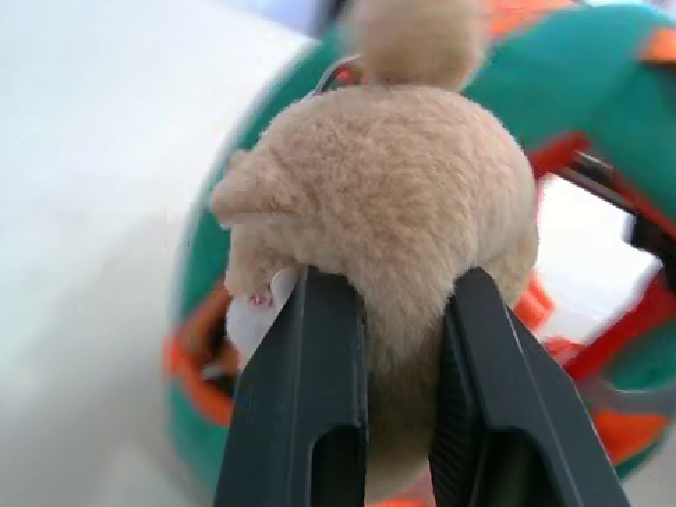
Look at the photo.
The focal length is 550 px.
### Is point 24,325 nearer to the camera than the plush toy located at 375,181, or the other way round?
plush toy located at 375,181

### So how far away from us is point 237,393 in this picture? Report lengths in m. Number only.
0.066

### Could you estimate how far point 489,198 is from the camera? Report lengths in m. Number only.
0.083

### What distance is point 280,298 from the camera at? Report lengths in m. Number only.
0.082

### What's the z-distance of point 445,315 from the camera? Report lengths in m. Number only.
0.074

